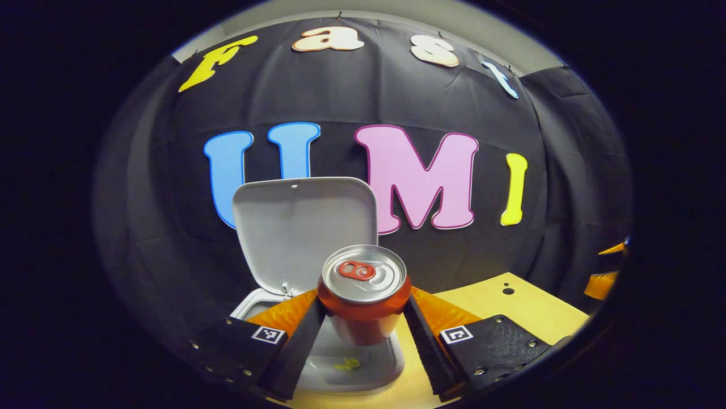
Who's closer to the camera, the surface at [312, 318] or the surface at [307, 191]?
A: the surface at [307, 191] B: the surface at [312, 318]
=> B
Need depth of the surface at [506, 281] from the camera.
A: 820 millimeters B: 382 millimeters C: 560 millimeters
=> C
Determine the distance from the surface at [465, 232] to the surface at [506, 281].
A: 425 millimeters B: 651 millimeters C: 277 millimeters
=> A
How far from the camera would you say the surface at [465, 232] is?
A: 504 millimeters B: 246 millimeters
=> A
